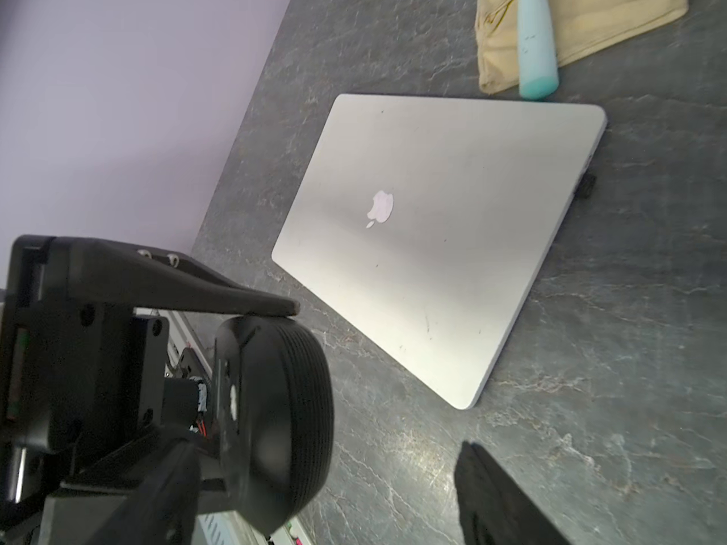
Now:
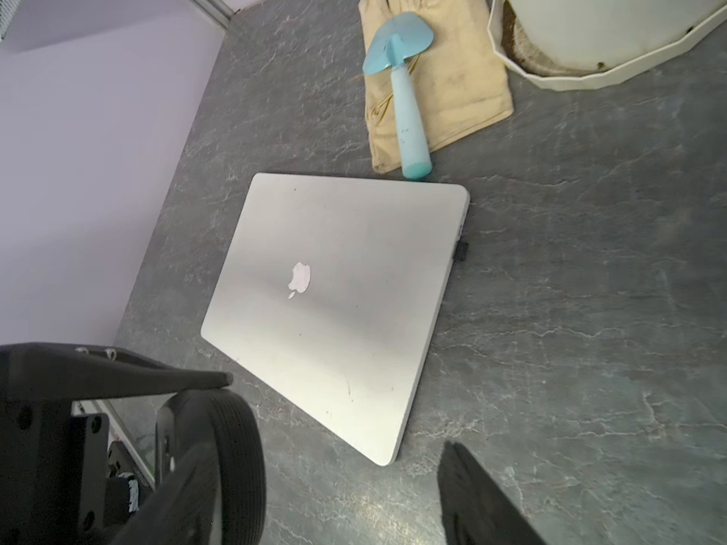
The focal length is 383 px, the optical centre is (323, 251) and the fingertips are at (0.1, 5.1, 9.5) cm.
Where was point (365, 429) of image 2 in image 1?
[443, 369]
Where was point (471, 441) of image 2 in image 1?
[571, 400]
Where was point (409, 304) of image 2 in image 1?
[509, 245]
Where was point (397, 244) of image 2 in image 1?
[502, 176]
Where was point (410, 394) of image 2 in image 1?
[501, 342]
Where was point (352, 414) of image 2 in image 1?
[429, 353]
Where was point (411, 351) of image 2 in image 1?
[507, 297]
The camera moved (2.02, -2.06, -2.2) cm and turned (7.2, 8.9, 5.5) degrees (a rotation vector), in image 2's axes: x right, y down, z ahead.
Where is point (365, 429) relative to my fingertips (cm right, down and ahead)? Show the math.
Same point in image 1: (443, 369)
Lens distortion: small
Without the rotation = (443, 369) rotated by (-7.2, -8.9, -5.5) degrees = (397, 409)
Parallax in x = 397 − 365 = 32 px
Pixels from centre = 397 − 323 = 74 px
Depth = (focal length × move right − pixels from centre × move ahead) ÷ parallax = (383 × 2.02 − 74 × (-2.2)) ÷ 32 = (773.66 − (-162.8)) ÷ 32 = 936.46 ÷ 32 = 29.3 cm
Right of the camera ≈ 3.2 cm
Down from the camera ≈ 12.7 cm
From the fingertips = (right, down, depth) − fingertips = (3.2, 12.7, 29.3) − (0.1, 5.1, 9.5) = (3.1, 7.6, 19.8) cm
Would the fingertips close on that exact spot? no
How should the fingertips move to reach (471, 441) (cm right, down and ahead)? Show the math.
Same point in image 1: (571, 400)
Lens distortion: small
Without the rotation = (571, 400) rotated by (-7.2, -8.9, -5.5) degrees = (518, 421)
Parallax in x = 518 − 471 = 47 px
Pixels from centre = 518 − 323 = 195 px
Depth = (focal length × move right − pixels from centre × move ahead) ÷ parallax = (383 × 2.02 − 195 × (-2.2)) ÷ 47 = (773.66 − (-429)) ÷ 47 = 1202.66 ÷ 47 = 25.6 cm
Right of the camera ≈ 9.9 cm
Down from the camera ≈ 11.8 cm
From the fingertips = (right, down, depth) − fingertips = (9.9, 11.8, 25.6) − (0.1, 5.1, 9.5) = (9.8, 6.7, 16.1) cm
Would the fingertips close on that exact spot? no
